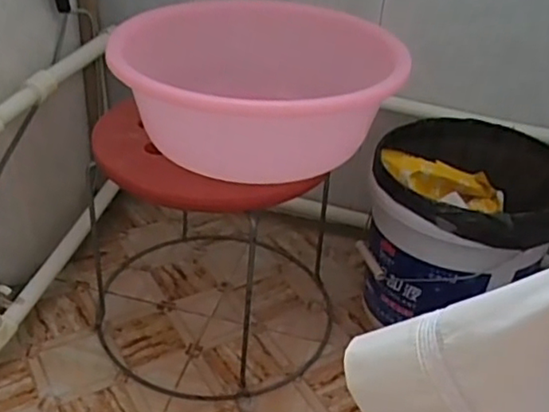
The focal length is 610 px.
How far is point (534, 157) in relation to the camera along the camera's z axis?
91.7 cm

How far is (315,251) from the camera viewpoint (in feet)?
3.509

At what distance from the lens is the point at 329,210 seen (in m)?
1.111

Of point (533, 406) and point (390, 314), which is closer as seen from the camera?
point (533, 406)

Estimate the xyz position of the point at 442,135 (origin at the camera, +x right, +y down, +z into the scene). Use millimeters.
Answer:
(250, -103, 942)

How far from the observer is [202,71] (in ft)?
2.707

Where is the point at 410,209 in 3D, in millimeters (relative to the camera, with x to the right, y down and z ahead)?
(166, 6, 764)

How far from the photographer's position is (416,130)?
0.924m

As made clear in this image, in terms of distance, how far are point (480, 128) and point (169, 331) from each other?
553 millimetres

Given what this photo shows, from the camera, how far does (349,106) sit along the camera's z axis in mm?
604

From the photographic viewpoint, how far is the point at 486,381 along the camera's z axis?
15.13 inches

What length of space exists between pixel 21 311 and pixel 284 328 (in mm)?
379

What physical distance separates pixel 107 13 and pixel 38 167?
0.874 ft

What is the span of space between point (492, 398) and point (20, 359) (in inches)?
26.09

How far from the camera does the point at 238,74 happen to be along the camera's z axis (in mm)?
847

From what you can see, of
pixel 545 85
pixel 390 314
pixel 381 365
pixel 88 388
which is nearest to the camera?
pixel 381 365

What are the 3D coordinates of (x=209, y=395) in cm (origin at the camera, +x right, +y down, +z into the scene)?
(-8.8, 25.7, 79.9)

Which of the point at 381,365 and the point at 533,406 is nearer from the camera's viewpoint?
the point at 533,406

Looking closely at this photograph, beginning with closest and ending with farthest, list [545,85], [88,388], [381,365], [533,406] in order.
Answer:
1. [533,406]
2. [381,365]
3. [88,388]
4. [545,85]

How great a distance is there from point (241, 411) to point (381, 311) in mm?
252

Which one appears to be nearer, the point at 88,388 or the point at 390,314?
the point at 88,388

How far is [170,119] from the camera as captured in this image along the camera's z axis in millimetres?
607

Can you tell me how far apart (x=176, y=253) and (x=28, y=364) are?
0.312 m
